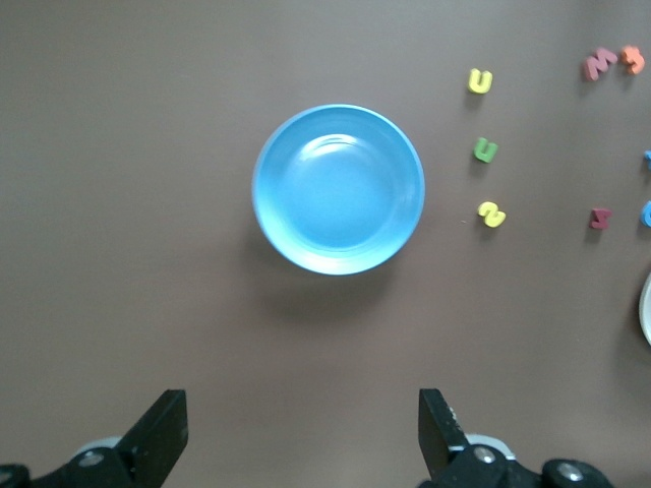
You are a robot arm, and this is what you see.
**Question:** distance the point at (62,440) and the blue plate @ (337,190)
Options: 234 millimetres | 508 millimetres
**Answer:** 508 millimetres

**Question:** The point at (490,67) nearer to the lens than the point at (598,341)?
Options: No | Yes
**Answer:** Yes

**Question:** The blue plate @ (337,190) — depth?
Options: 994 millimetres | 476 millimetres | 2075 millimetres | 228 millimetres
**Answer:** 476 millimetres

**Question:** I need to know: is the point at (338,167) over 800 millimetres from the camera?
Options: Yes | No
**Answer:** No

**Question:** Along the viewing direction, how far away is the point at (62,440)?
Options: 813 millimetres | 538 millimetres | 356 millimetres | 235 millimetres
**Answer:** 538 millimetres

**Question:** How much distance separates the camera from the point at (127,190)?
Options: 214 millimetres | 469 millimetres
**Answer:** 469 millimetres

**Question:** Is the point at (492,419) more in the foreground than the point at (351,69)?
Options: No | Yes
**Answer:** No

